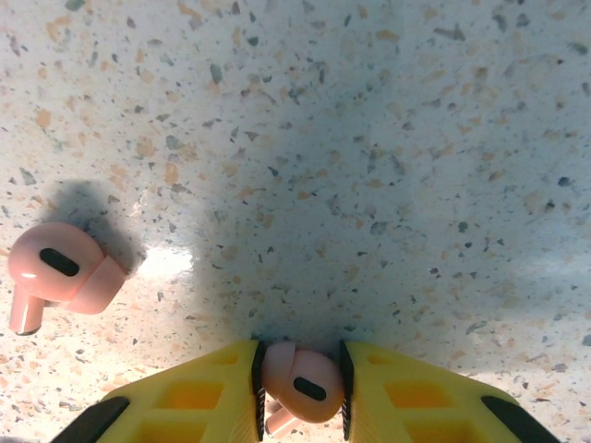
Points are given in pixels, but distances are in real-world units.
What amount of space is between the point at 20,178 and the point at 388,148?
7.6 cm

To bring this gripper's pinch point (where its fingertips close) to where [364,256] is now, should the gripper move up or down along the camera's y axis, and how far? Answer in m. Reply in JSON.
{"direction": "up", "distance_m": 0.028}

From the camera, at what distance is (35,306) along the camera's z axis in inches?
3.23

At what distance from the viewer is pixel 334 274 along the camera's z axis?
8.2 cm

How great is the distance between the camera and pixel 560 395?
0.10 m

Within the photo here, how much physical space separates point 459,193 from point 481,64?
0.080 ft

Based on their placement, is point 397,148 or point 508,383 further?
point 508,383

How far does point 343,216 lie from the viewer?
0.251 ft

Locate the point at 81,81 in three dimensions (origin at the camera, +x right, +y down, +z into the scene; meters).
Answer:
(-0.040, -0.027, 0.067)

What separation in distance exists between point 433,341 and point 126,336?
0.08 m

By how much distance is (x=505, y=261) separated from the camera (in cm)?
8.0

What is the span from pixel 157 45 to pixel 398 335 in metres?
0.08

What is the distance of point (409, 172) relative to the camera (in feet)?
0.24

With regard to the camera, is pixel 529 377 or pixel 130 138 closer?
pixel 130 138

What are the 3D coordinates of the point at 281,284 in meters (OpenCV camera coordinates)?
(-0.004, 0.014, 0.084)

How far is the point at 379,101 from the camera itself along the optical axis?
0.220 ft

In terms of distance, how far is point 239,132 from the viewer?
7.0 cm

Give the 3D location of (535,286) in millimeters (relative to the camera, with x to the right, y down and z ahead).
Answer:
(55, 14, 82)

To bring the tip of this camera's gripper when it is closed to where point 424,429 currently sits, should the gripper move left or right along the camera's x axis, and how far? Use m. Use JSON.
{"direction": "right", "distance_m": 0.019}

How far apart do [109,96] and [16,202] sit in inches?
1.31

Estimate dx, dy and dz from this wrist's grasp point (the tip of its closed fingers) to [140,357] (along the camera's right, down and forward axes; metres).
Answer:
(-0.042, 0.000, 0.001)

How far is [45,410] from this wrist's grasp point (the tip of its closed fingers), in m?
0.08

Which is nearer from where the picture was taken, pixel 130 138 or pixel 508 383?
pixel 130 138

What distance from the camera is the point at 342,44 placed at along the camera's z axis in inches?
2.49
